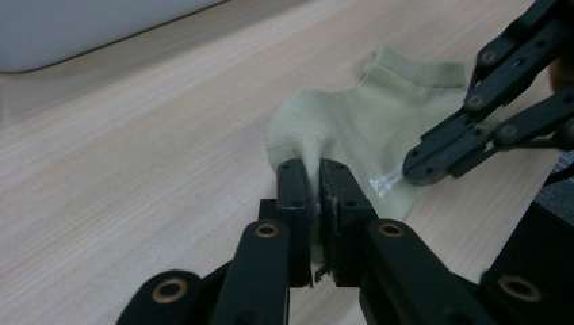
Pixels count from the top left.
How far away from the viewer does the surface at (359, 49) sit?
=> 0.222 m.
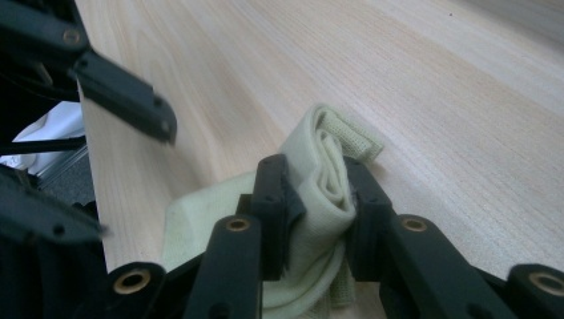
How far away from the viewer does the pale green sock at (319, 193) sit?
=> 0.077 m.
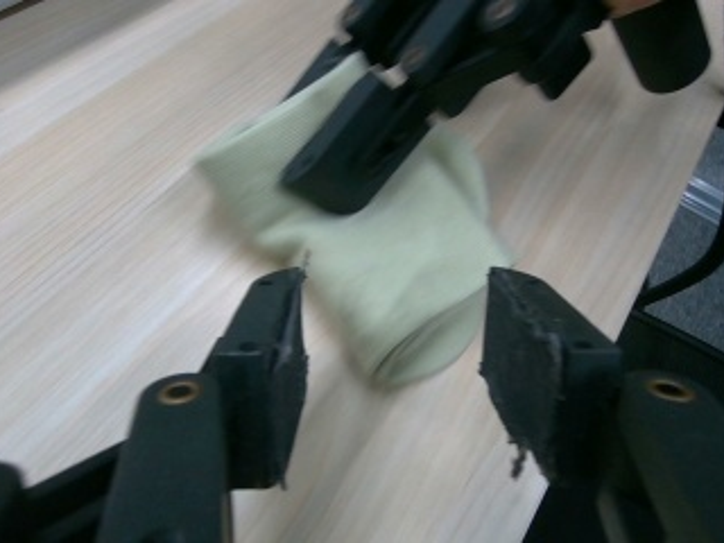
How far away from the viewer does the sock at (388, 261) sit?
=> 0.144 m.
